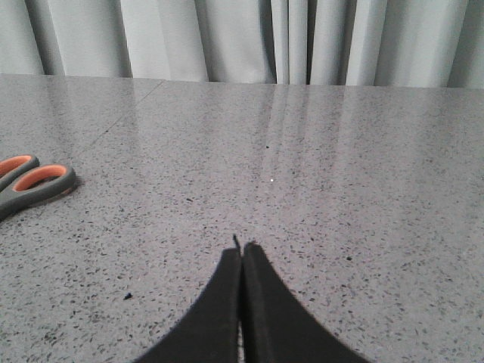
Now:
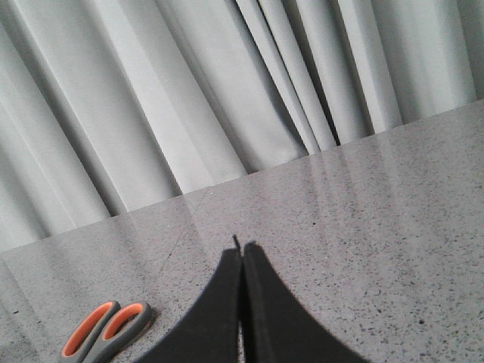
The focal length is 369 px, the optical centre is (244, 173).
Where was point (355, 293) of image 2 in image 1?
[293, 218]
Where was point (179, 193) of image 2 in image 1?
[129, 76]
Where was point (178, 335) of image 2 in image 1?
on the gripper
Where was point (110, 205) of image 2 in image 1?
[47, 62]
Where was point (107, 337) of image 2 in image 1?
[19, 189]
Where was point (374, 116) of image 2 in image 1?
[352, 68]
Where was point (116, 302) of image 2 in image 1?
[35, 158]
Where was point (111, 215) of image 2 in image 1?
[45, 72]
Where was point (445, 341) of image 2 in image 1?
[366, 279]
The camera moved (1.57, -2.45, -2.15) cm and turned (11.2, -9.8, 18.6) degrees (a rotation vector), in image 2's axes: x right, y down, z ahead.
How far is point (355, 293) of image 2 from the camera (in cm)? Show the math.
In image 1: (293, 218)
Lens distortion: small
Without the rotation = (293, 218) rotated by (-11.2, 9.8, -18.6) degrees = (387, 266)
Parallax in x = 387 - 355 = 32 px
Pixels from centre = 387 - 244 = 143 px
Depth = (focal length * move right - pixels from centre * move ahead) / parallax = (369 * 1.57 - 143 * (-2.15)) / 32 = (579.33 - (-307.45)) / 32 = 886.78 / 32 = 27.7 cm
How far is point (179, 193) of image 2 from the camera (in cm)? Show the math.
In image 1: (129, 76)
Lens distortion: small
Without the rotation = (129, 76) rotated by (-11.2, 9.8, -18.6) degrees = (184, 181)
Parallax in y = 181 - 193 = -12 px
Pixels from centre = 181 - 173 = 8 px
Depth = (focal length * move down - pixels from centre * move ahead) / parallax = (369 * (-2.45) - 8 * (-2.15)) / (-12) = (-904.05 - (-17.2)) / (-12) = -886.85 / (-12) = 73.9 cm
